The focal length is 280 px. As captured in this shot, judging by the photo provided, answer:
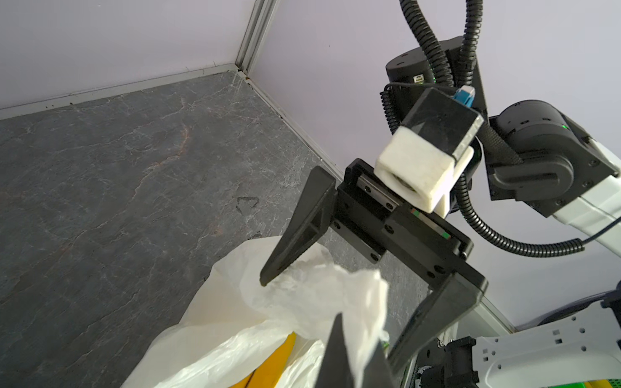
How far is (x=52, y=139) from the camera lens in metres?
0.47

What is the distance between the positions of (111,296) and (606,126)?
2.663 ft

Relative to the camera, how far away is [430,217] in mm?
183

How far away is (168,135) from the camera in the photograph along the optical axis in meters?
0.56

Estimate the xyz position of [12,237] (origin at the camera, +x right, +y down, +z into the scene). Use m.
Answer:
(-0.349, 0.044, 0.396)

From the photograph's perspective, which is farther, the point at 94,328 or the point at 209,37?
the point at 209,37

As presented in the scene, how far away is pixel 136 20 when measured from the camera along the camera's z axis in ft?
1.68

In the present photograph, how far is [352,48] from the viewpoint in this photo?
0.62m

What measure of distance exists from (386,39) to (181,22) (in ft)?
1.37

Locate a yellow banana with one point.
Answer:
(253,382)

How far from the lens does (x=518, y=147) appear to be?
20.9cm

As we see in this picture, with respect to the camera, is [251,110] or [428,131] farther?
[251,110]

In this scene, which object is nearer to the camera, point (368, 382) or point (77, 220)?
point (368, 382)

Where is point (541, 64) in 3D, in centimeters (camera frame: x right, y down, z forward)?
(42.1, -21.9, 44.7)

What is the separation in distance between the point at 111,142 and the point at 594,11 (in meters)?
0.81

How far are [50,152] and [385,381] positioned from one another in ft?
1.84

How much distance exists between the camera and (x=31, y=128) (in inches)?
18.41

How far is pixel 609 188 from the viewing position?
0.656 ft
